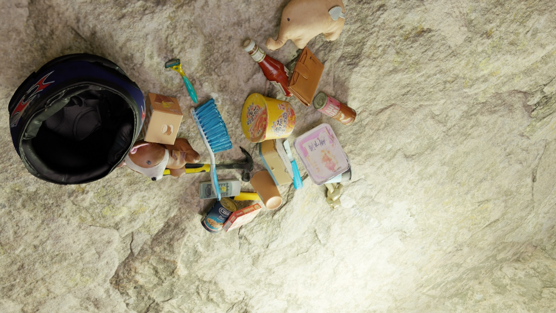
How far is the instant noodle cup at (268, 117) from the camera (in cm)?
113.8
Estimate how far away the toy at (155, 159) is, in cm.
106.5
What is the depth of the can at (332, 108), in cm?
124.9
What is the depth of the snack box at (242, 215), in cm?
134.9
